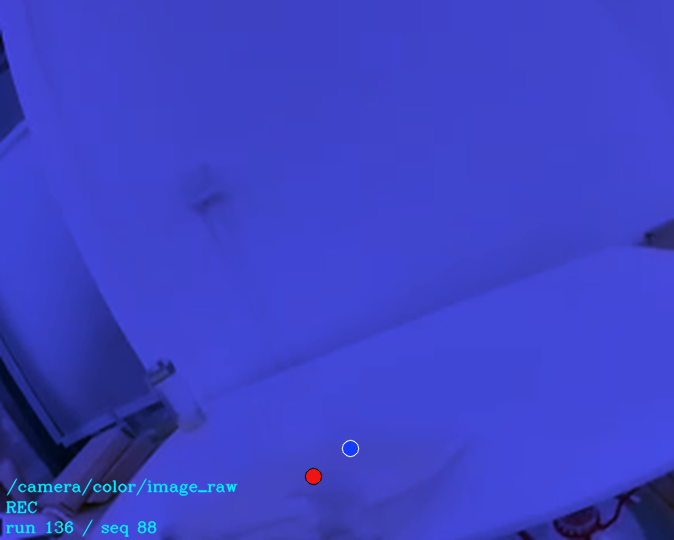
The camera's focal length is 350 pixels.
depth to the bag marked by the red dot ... 14.0 inches
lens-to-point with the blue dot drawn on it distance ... 14.9 inches
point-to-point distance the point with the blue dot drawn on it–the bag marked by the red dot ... 2.2 inches
